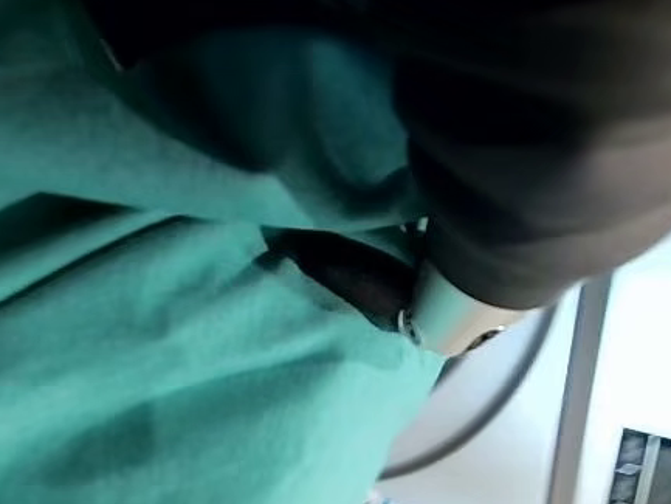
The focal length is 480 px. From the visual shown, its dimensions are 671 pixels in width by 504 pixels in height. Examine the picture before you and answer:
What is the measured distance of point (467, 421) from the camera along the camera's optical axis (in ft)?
1.08

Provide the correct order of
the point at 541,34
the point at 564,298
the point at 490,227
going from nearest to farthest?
the point at 541,34 → the point at 490,227 → the point at 564,298

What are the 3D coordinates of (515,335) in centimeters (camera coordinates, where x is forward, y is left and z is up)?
(30.2, -11.2, -5.3)

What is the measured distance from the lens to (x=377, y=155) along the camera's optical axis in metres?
0.10

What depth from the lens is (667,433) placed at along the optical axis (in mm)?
267

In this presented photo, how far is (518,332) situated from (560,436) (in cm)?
6.9

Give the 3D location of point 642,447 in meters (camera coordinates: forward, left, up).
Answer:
(0.274, -0.175, -0.112)

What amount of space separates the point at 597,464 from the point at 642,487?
2.5 centimetres

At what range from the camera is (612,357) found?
0.28 m

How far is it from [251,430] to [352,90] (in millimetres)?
82

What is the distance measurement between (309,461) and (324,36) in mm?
103

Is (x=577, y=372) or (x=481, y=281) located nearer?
(x=481, y=281)

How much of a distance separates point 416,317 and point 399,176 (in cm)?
3.1

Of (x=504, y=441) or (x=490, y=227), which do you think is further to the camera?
(x=504, y=441)

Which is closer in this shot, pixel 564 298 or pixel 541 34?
pixel 541 34

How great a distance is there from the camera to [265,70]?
3.68 inches

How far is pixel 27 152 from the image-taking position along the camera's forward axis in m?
0.10

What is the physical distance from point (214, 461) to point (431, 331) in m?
0.06

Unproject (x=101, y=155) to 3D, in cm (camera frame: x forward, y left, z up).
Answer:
(9.7, 4.6, 1.9)

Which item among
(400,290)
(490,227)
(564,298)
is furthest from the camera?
(564,298)

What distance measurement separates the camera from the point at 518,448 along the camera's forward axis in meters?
0.31

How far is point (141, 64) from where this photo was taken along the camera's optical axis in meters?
0.10

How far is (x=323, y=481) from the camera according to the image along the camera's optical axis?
13.5 cm
